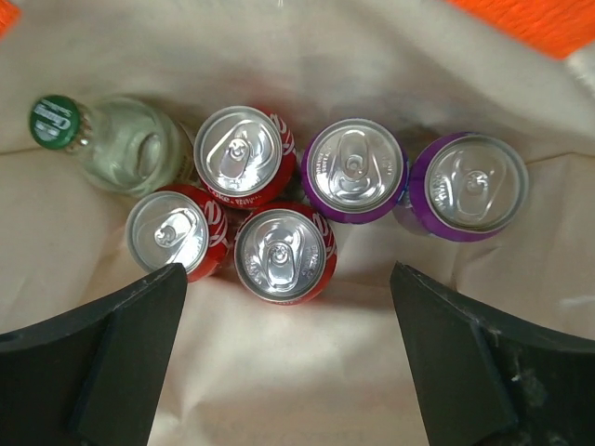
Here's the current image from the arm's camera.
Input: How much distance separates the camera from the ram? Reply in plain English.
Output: I'd need a view that shows the ram, and this one doesn't.
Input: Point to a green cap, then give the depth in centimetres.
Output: <55, 123>, 17.3 cm
